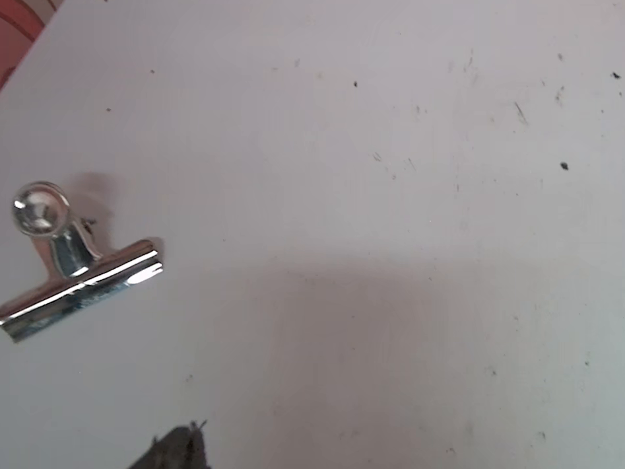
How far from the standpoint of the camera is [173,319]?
0.216 meters

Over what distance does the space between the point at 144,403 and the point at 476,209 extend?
0.538 ft

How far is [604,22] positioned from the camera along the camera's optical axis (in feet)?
0.815

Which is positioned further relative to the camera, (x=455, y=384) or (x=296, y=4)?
(x=296, y=4)

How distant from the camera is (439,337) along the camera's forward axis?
0.187m

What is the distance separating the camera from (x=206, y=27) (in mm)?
303

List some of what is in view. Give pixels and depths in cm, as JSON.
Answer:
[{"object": "metal clip", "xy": [77, 267], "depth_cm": 22.5}, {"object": "table", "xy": [395, 88], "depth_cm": 25.3}]

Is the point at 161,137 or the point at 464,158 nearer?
the point at 464,158

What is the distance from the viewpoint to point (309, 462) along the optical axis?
17.8 centimetres

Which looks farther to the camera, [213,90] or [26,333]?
[213,90]

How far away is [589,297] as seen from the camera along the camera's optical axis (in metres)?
0.180

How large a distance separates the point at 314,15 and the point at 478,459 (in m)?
0.259

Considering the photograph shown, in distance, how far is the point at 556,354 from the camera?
0.569 feet

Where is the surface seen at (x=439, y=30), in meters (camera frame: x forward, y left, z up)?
(0.268, -0.082, 0.123)

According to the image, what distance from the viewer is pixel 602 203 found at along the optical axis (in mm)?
197

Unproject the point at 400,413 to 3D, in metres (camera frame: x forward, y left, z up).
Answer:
(0.178, -0.037, -0.067)

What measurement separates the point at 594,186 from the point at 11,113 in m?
0.325

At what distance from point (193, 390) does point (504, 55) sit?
0.775ft
